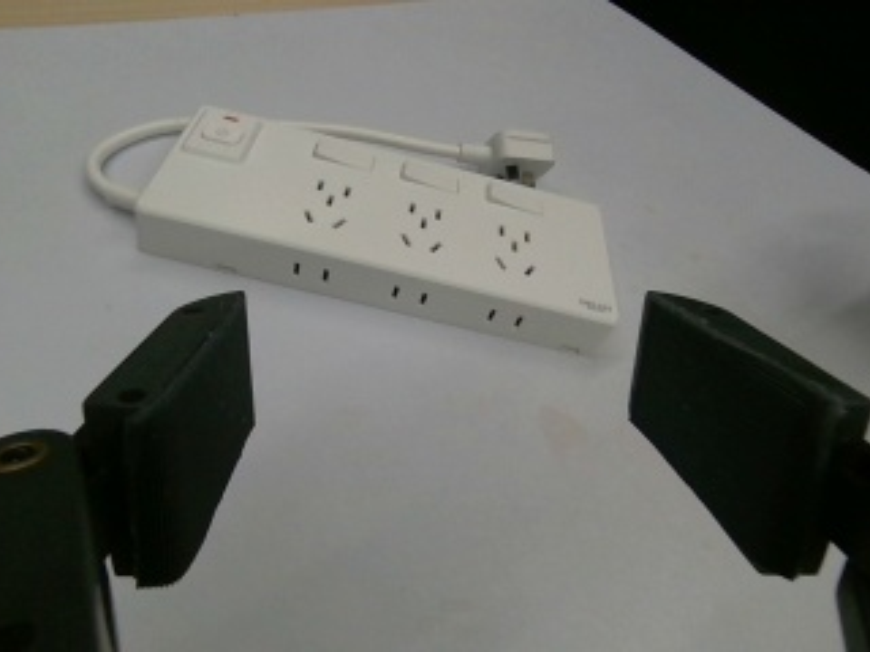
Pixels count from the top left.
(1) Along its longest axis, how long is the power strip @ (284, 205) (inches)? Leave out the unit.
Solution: 8.1
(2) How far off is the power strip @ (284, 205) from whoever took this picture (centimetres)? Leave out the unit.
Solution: 25.8
